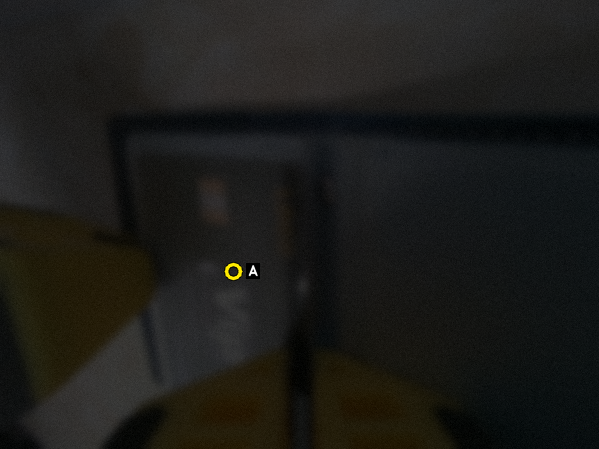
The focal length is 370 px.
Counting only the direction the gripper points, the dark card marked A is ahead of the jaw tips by 1.1 cm.
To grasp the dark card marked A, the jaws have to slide left.
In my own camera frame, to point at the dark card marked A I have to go up.
